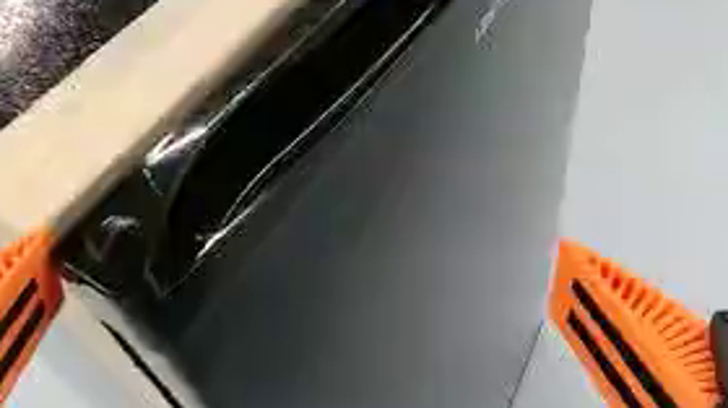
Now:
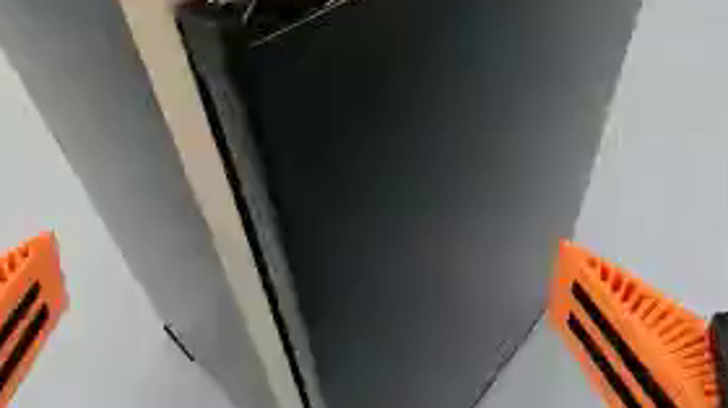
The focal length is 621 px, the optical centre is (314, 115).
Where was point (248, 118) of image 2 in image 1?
[180, 362]
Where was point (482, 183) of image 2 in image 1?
[465, 273]
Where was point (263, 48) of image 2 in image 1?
[184, 286]
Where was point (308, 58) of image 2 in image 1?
[248, 261]
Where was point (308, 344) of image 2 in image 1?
out of view
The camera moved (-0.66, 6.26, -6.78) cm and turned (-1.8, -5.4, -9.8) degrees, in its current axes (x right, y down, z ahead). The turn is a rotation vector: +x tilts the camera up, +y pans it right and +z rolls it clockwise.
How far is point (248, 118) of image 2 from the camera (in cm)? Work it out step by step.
In image 1: (180, 362)
Lens distortion: small
With the camera's turn undone = (180, 362) rotated by (1.8, 5.4, 9.8) degrees = (204, 315)
Parallax in y = 315 − 118 = 197 px
Pixels from centre = 315 − 115 = 200 px
Depth = (focal length × move down − pixels from centre × move ahead) / parallax = (621 × 6.26 − 200 × (-6.78)) / 197 = (3887.46 − (-1356)) / 197 = 5243.46 / 197 = 26.6 cm
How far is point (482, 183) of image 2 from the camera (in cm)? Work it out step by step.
In image 1: (465, 273)
Lens distortion: small
With the camera's turn undone = (465, 273) rotated by (1.8, 5.4, 9.8) degrees = (498, 285)
Parallax in y = 285 − 183 = 102 px
Pixels from centre = 285 − 115 = 170 px
Depth = (focal length × move down − pixels from centre × move ahead) / parallax = (621 × 6.26 − 170 × (-6.78)) / 102 = (3887.46 − (-1152.6)) / 102 = 5040.06 / 102 = 49.4 cm
